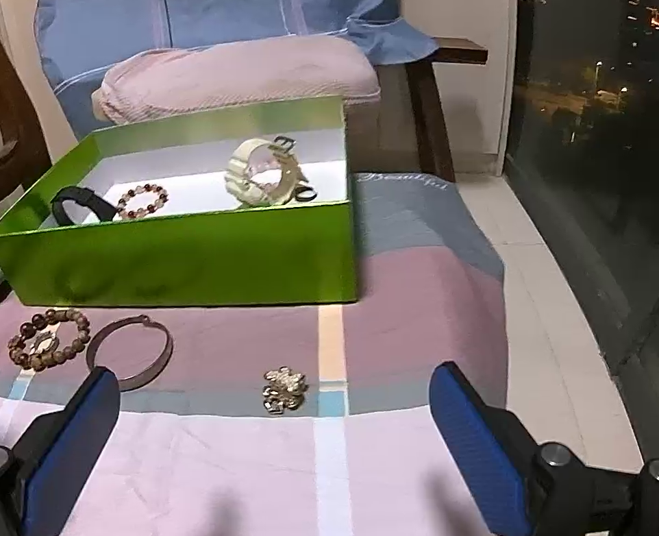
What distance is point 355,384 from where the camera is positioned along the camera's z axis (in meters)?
0.22

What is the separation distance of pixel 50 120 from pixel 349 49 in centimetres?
110.3

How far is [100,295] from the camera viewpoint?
26.8 centimetres

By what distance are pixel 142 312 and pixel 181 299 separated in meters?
0.03

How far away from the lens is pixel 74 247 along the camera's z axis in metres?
0.24

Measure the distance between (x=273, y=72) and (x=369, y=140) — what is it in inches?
29.92

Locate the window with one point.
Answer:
(627, 84)

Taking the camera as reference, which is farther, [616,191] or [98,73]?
[98,73]

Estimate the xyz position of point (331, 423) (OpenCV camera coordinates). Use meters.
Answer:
(0.003, 0.078, 0.203)

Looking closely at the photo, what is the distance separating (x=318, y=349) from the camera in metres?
0.24

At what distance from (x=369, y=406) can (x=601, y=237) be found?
2.664ft

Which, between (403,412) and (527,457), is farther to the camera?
(403,412)

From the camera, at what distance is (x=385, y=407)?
0.682 ft

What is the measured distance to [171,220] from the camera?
8.93 inches

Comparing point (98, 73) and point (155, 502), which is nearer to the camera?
point (155, 502)

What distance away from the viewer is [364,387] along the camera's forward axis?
21.8 centimetres

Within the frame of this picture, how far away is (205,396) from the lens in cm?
21.9

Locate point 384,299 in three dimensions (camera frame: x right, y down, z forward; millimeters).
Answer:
(35, 20, 266)
